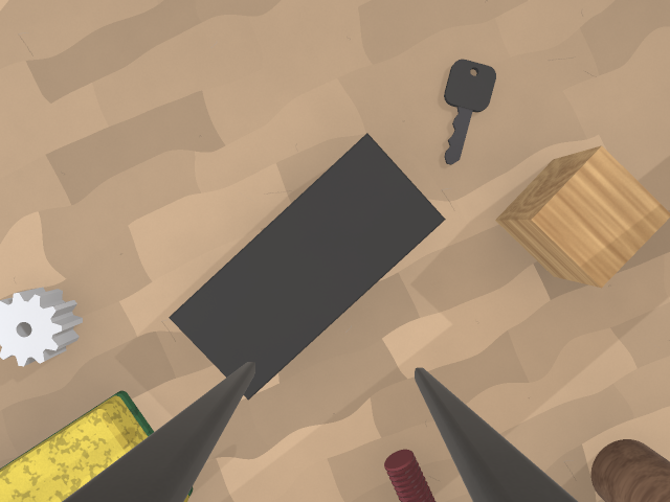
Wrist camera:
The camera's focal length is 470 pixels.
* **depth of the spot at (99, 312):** 23.0cm.
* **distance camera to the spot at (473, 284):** 23.2cm.
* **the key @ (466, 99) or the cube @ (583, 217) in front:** The cube.
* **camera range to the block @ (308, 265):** 19.8cm.
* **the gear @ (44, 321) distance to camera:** 21.2cm.
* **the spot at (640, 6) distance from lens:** 22.6cm.
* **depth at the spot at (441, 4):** 22.4cm.
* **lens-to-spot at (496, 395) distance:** 23.6cm.
